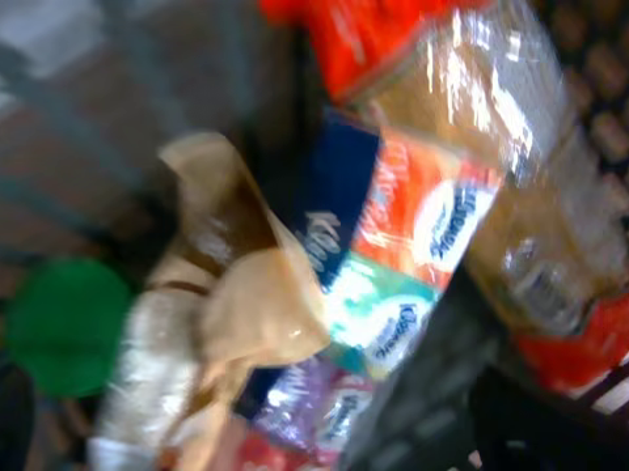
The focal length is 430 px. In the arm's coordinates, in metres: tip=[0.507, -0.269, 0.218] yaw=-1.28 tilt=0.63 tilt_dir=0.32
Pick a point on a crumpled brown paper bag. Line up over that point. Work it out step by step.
Crumpled brown paper bag: at (240, 283)
Spot straight below the gripper: (267, 357)
Gap right in the image: about -0.012 m
Gap up in the image: about 0.027 m
Image right, in the arm's axes = (cos(yaw), sin(yaw)) = (cos(-1.28), sin(-1.28)) = (0.287, -0.958)
Image up, in the arm's axes = (-sin(yaw), cos(yaw)) = (0.958, 0.287)
Move = gap right * image right + gap up * image up = -0.012 * (0.287, -0.958) + 0.027 * (0.958, 0.287) = (0.022, 0.019) m
New position = tip + move = (0.507, -0.269) + (0.022, 0.019) = (0.529, -0.250) m
Distance to move = sqrt(0.022^2 + 0.019^2) = 0.029 m
Lined up already (within 0.02 m)? 0.029 >= 0.02, so no
